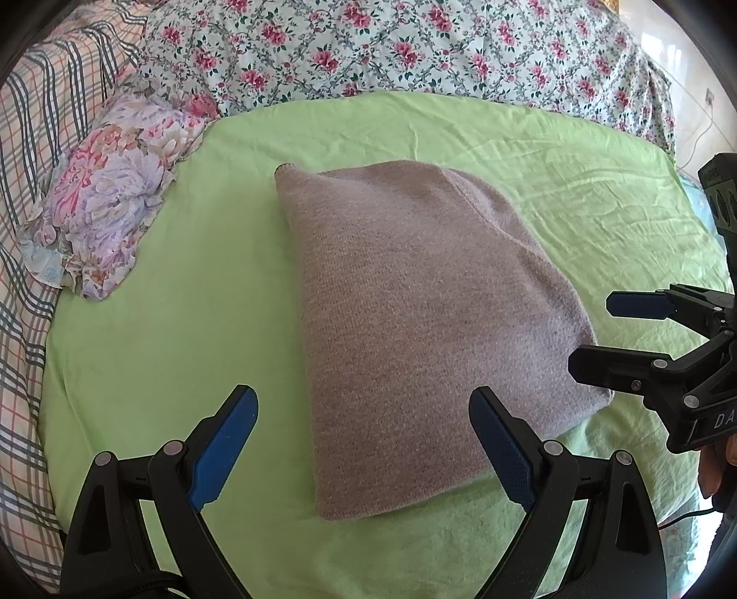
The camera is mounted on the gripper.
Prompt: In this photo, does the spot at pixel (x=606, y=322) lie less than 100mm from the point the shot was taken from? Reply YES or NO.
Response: NO

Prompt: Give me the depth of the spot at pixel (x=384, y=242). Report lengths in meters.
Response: about 0.198m

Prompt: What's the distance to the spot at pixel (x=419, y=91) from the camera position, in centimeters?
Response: about 43.0cm

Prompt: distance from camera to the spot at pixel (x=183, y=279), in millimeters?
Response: about 269mm

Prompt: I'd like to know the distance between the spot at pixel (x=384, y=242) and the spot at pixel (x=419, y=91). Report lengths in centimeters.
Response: about 45.2cm

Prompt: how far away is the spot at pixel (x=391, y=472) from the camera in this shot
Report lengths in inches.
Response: about 5.4in

